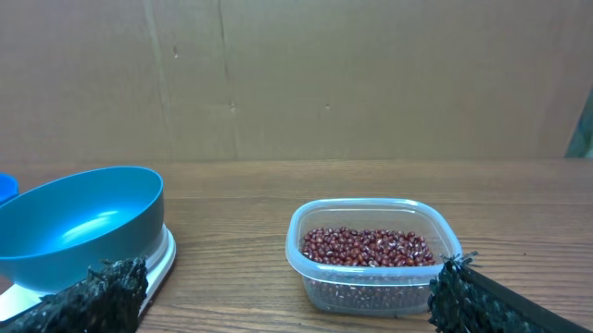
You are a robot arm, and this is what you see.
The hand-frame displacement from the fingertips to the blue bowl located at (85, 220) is 26.2 centimeters left, 14.7 centimeters down and 23.7 centimeters forward.
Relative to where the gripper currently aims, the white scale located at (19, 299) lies 27.9 centimeters left and 17.8 centimeters down.
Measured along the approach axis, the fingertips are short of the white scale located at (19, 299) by 14.5 centimeters.
